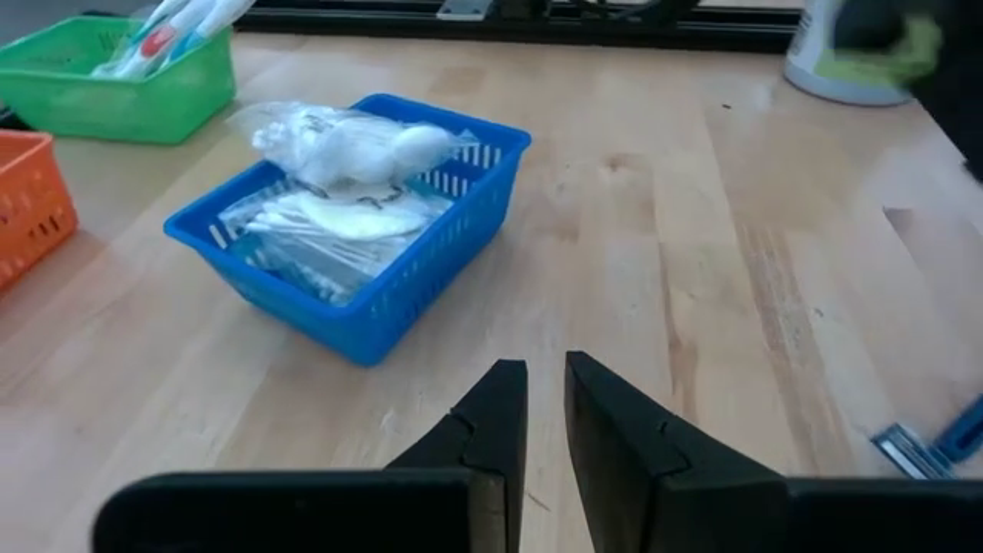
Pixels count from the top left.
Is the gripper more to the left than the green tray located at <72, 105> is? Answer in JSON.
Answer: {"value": false}
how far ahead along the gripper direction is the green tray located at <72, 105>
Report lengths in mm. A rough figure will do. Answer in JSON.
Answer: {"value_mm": 283}
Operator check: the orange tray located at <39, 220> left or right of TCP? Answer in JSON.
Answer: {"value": "left"}
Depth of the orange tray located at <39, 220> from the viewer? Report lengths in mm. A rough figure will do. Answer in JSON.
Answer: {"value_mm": 280}
